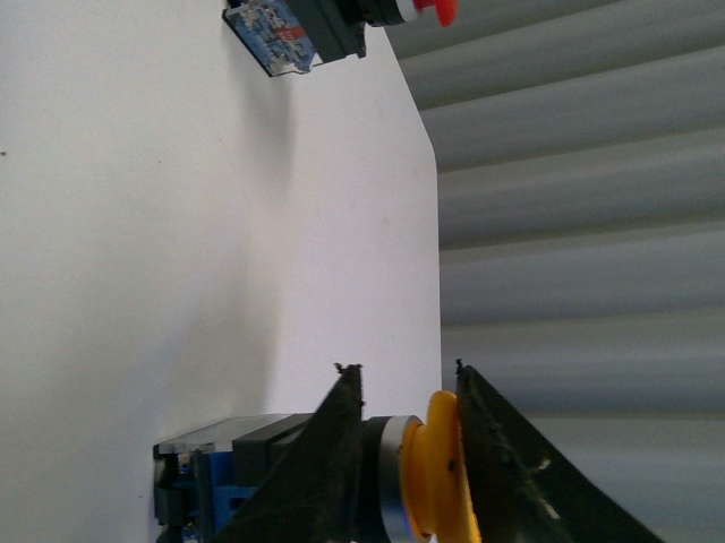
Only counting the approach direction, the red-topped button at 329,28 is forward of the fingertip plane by 10.3 cm.
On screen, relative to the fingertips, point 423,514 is lower.
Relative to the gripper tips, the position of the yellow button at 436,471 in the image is lower.
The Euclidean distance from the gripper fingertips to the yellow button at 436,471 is 2.2 cm.
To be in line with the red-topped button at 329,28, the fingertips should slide 2.0 cm left.
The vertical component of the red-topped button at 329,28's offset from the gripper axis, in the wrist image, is 6.6 cm up.
